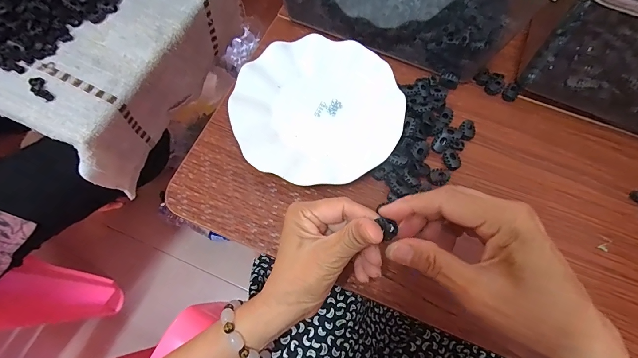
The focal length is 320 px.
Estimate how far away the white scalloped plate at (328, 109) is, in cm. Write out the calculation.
Edges: (228, 108), (406, 108)
Physical span ≈ 19.8 cm
Apparent span = 406 - 228 = 178 px
Depth = focal length · physical span / apparent span = 320 · 19.8 / 178 = 35.6 cm
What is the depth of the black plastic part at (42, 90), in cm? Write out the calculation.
Edges: (33, 78), (48, 101)
Physical span ≈ 3.4 cm
Apparent span = √((48 - 33)² + (101 - 78)²) = 27 px
Depth = focal length · physical span / apparent span = 320 · 3.4 / 27 = 40.3 cm
